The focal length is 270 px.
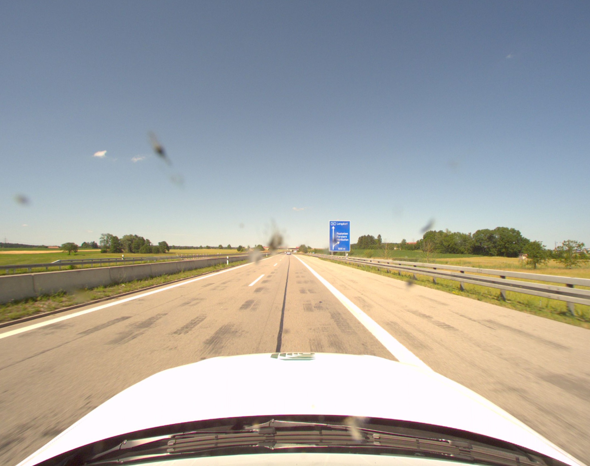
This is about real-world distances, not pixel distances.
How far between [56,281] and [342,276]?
1349cm

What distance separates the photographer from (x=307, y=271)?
2070cm

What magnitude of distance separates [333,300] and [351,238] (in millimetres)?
42721

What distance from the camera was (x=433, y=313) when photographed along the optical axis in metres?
6.49

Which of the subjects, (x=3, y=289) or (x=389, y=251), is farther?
(x=389, y=251)

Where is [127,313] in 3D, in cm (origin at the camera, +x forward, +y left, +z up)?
(689, 439, -208)

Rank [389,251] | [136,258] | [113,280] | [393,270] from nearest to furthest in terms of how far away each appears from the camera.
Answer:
[113,280] → [393,270] → [136,258] → [389,251]

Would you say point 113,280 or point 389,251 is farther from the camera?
point 389,251

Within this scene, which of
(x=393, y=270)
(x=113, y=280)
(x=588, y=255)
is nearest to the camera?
(x=113, y=280)

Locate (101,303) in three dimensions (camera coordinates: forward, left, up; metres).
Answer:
(8.60, 6.33, -2.29)

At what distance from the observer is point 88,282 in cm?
1039

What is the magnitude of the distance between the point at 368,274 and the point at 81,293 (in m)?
15.0

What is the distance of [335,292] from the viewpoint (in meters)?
10.2

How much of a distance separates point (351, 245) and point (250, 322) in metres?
45.5

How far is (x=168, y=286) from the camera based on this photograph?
12867 millimetres

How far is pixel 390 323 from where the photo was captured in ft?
18.4

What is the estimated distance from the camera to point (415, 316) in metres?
6.29

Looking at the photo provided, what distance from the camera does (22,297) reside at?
7671 millimetres

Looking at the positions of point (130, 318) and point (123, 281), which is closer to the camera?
point (130, 318)

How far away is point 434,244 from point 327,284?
194ft

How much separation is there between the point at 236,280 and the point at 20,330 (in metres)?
10.0

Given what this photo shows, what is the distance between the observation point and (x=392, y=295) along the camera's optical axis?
9.23 m

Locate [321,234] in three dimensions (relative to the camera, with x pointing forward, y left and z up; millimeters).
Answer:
(50292, -4898, -459)
